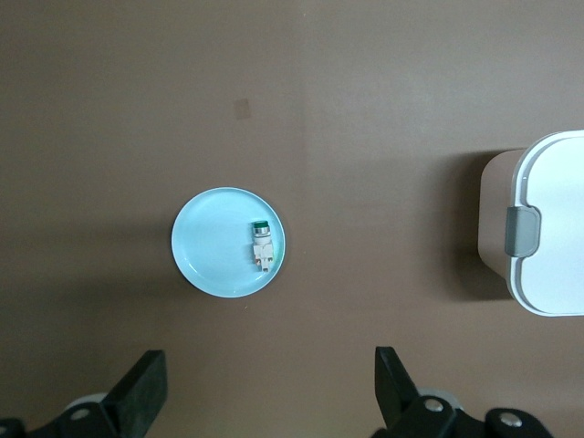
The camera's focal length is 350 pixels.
[request] For the fingers to point straight at the box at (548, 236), how much horizontal and vertical travel is needed, in centimeters?
[reply] right by 32.8 cm; up by 2.1 cm
[request] Lateral shift needed to align the end effector with the plate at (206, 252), in centimeters?
[reply] left by 13.7 cm
[request] Compute the distance along the gripper's forward axis from the finger tips to the plate. (in centimeters)
[reply] ~42.2 cm
[request] How far forward is the box, measured from the fingertips along where the gripper points, in centimeters?
[reply] ~27.8 cm
